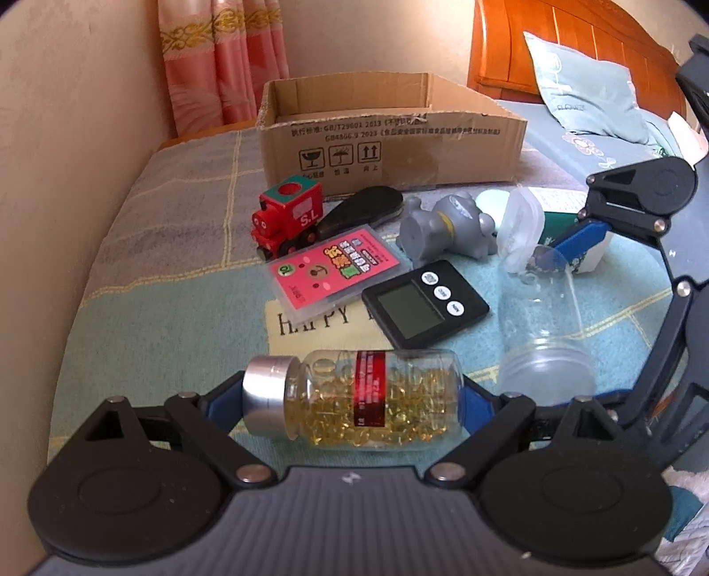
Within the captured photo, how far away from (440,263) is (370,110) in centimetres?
34.1

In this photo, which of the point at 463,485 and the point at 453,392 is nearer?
the point at 463,485

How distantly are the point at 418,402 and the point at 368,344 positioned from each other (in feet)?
0.243

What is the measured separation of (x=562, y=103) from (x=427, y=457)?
1222 mm

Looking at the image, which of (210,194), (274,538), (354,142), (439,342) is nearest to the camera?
(274,538)

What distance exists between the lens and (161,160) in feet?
1.230

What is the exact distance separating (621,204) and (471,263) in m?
0.121

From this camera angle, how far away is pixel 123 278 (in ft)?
0.747

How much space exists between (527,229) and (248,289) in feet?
0.644

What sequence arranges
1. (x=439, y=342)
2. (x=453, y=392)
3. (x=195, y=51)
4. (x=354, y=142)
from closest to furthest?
(x=453, y=392) → (x=439, y=342) → (x=354, y=142) → (x=195, y=51)

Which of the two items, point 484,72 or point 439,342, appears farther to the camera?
point 484,72

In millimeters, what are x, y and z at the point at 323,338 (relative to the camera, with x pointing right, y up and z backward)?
(-16, -24, -196)

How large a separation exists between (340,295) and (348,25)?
1.120 m

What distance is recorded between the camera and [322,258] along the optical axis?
225 millimetres

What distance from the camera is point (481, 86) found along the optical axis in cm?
91.3

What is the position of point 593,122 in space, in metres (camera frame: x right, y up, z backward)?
(0.865, 0.624, -0.813)

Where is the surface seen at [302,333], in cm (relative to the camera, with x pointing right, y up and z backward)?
(-2.9, -2.1, -19.8)

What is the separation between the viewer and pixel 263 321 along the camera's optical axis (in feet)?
0.671

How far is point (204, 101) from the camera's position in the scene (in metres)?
0.479

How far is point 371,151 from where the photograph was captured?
259 millimetres

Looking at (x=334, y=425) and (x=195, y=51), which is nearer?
(x=334, y=425)

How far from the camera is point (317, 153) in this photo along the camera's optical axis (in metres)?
0.249

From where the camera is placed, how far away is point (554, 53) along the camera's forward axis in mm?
760
